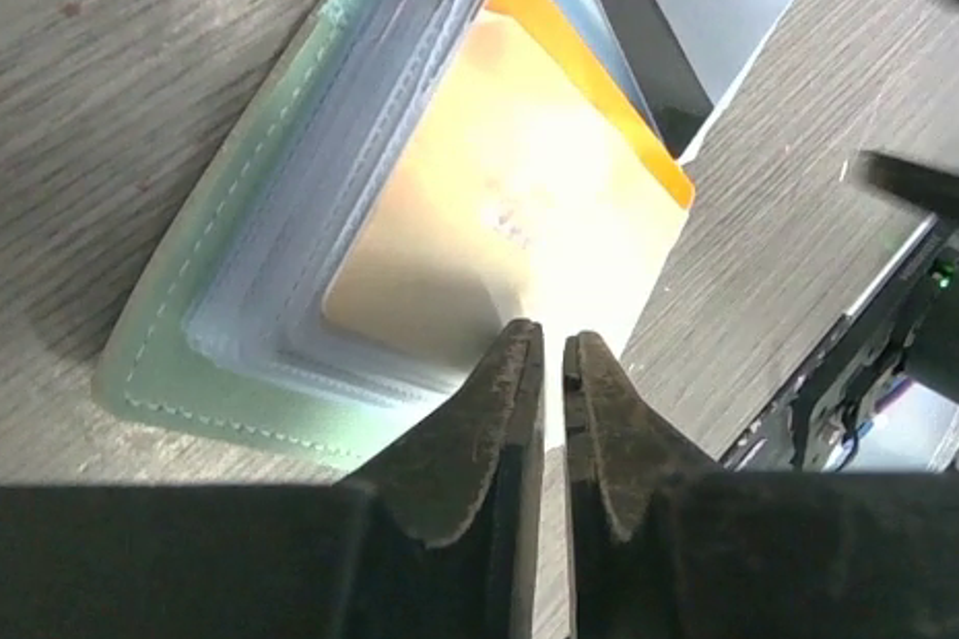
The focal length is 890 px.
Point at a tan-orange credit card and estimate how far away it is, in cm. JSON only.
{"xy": [528, 209], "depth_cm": 14.0}
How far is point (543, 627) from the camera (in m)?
0.28
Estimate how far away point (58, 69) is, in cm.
9.6
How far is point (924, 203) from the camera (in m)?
0.12
